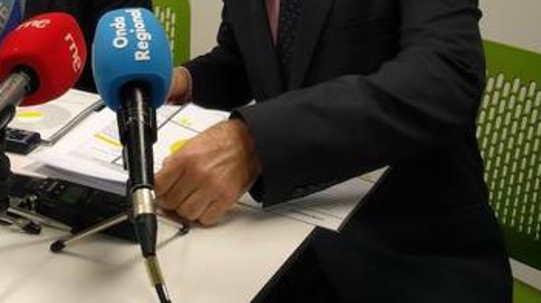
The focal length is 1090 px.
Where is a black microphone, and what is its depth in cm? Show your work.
Position in the image: (136, 107)
Edges: (127, 8), (164, 299)
Apparent size = √((164 - 127)² + (299 - 8)²) = 293 px
Physical size ≈ 30.4 cm
Distance from the camera = focal length × physical size / apparent size = 1090 × 30.4 / 293 = 113.1 cm
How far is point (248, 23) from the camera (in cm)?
166.6
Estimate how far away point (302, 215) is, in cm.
131.3
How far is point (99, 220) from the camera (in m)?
1.27
